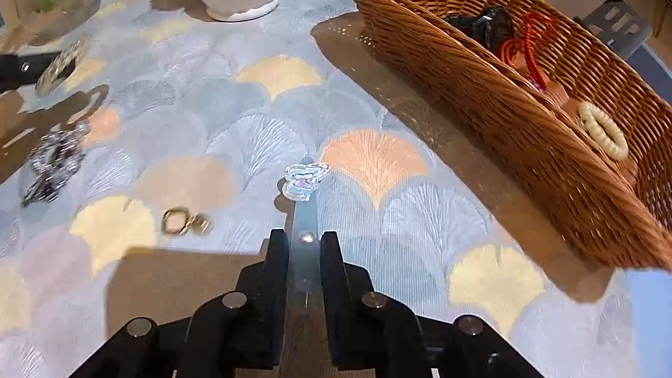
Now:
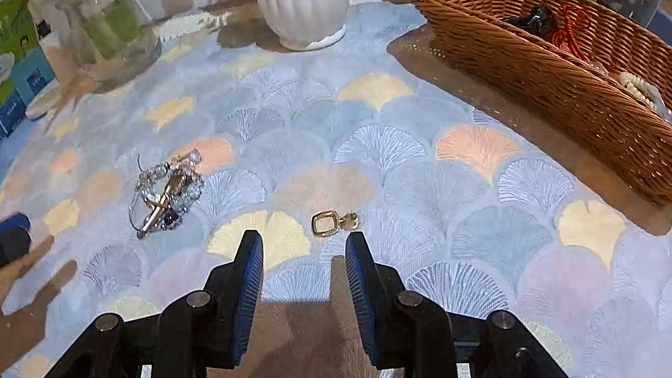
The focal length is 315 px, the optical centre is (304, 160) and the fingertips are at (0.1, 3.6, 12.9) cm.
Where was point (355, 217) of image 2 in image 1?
[204, 220]
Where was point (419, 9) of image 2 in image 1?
out of view
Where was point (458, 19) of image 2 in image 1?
[385, 7]
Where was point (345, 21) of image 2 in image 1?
out of view
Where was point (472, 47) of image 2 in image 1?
[400, 41]
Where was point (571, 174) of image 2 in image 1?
[488, 211]
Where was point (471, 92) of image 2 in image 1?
[390, 91]
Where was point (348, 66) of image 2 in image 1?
[261, 44]
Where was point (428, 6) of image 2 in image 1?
out of view
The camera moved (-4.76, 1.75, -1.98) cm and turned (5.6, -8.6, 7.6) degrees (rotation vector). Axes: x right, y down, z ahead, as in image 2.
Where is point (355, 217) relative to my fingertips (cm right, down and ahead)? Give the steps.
Match in image 1: (204, 220)
Lens distortion: small
Without the rotation = (204, 220) rotated by (-5.6, 8.6, -7.6) degrees = (263, 260)
Parallax in x = 263 − 355 = -92 px
Pixels from centre = 263 − 304 = -41 px
Depth = (focal length × move right − pixels from centre × move ahead) ÷ parallax = (315 × (-4.76) − (-41) × (-1.98)) ÷ (-92) = (-1499.4 − 81.18) ÷ (-92) = -1580.58 ÷ (-92) = 17.2 cm
Right of the camera = (x − centre x) × depth ÷ focal length = (355 − 304) × 17.2 ÷ 315 = 2.8 cm
Down from the camera = (y − centre y) × depth ÷ focal length = (217 − 160) × 17.2 ÷ 315 = 3.1 cm
Offset = (right, down, depth) − fingertips = (2.8, 3.1, 17.2) − (0.1, 3.6, 12.9) = (2.7, -0.5, 4.3) cm
Between the fingers? no
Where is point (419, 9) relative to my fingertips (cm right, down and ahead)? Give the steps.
Match in image 1: out of view, so can't triangulate
Estimated depth ≈ 21.5 cm
Right of the camera ≈ 9.0 cm
Down from the camera ≈ -11.8 cm
Offset = (right, down, depth) − fingertips = (9.0, -11.8, 21.5) − (0.1, 3.6, 12.9) = (8.9, -15.4, 8.6) cm
Between the fingers? no
